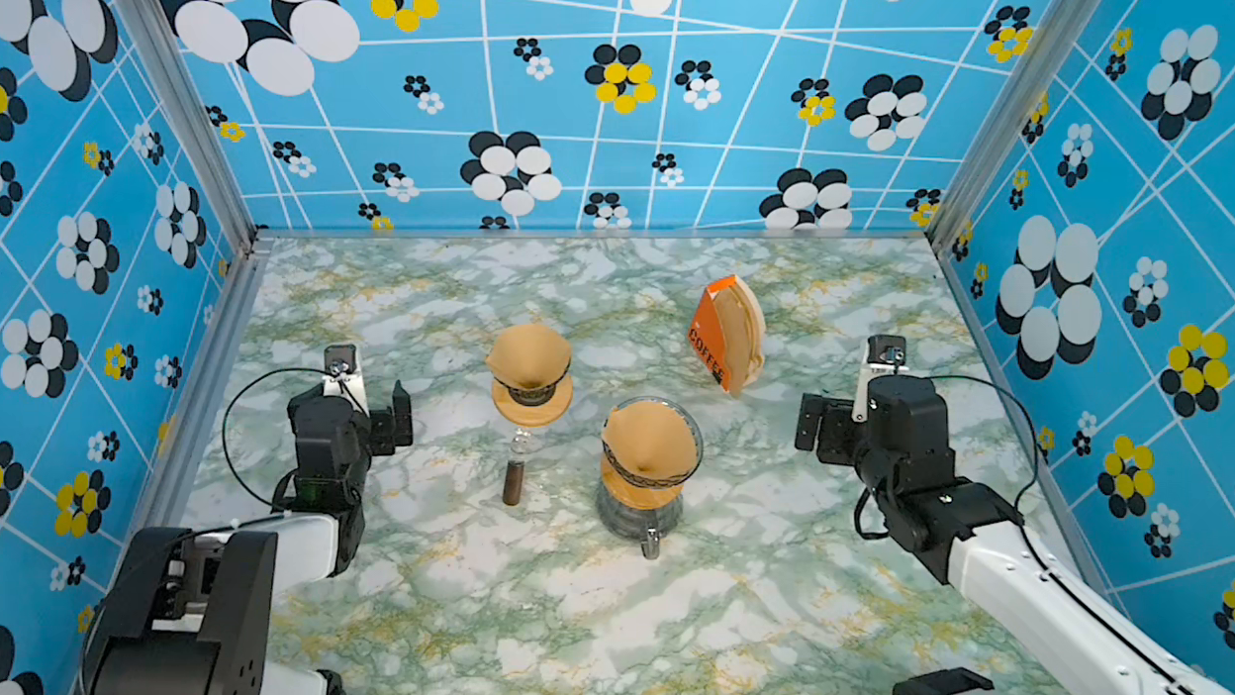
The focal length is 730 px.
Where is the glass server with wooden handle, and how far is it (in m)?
(514, 474), 0.880 m
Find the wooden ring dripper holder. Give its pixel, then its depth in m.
(546, 414), 0.880 m
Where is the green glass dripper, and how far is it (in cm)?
(523, 396), 89.8 cm
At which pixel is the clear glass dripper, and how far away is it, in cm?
(653, 442), 81.8 cm
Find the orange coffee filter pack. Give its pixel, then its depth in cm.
(726, 331), 99.9 cm
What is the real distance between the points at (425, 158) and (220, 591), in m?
0.80
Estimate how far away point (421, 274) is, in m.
1.17
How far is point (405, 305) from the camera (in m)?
1.14
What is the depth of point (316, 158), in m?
1.17
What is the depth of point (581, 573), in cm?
87.8
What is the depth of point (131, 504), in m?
0.96
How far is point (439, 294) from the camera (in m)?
1.15
